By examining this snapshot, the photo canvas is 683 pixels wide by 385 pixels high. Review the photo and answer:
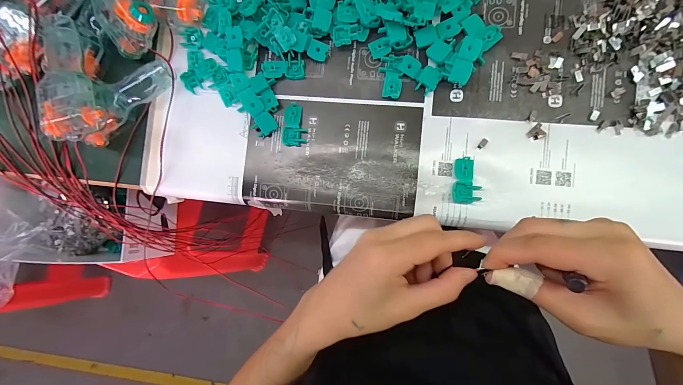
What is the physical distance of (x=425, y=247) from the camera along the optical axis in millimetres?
205

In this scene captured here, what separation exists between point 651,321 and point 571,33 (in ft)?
0.840

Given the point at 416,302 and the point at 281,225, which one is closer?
the point at 416,302

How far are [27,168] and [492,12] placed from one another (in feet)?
1.751

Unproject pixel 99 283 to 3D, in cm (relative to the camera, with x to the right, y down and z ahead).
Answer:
(-86.3, 32.4, 107.9)

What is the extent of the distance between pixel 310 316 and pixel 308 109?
8.01 inches

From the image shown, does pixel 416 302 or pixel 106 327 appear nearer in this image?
pixel 416 302

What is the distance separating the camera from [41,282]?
2.912 ft

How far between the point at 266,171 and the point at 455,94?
20.9cm

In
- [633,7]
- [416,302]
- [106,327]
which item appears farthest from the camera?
[106,327]

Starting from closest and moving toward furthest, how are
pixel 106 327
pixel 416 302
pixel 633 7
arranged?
pixel 416 302 < pixel 633 7 < pixel 106 327

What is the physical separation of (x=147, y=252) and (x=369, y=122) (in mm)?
434

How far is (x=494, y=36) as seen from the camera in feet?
0.949

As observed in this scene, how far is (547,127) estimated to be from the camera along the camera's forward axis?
289 mm

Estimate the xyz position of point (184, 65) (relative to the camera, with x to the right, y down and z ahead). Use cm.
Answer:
(-17.5, -14.1, 33.8)

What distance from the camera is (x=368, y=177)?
1.016ft

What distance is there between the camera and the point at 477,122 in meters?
0.297

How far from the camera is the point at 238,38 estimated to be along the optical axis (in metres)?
0.314

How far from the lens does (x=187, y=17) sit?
0.322 metres

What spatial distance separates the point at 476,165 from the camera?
296mm

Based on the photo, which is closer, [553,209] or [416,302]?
[416,302]

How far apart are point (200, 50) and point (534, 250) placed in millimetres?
367

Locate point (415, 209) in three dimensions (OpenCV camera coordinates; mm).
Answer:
(74, 17, 302)
